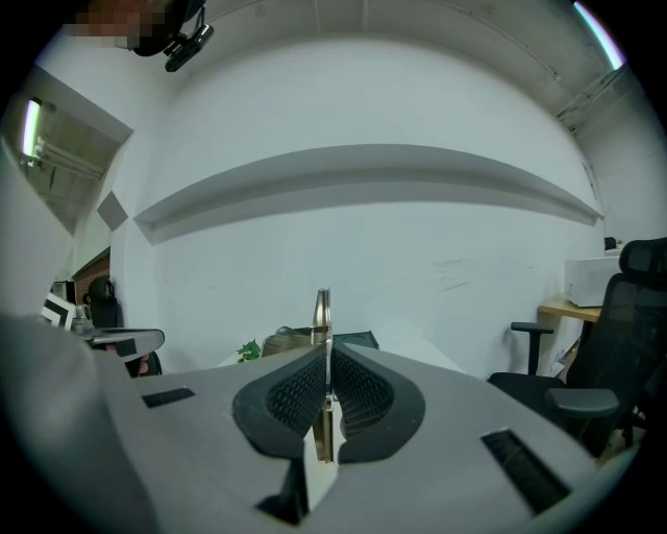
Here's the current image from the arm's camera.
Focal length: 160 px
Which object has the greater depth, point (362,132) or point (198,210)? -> Point (198,210)
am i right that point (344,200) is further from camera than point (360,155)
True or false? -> True
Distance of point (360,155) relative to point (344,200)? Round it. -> 7 in
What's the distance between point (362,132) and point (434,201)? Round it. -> 16 in
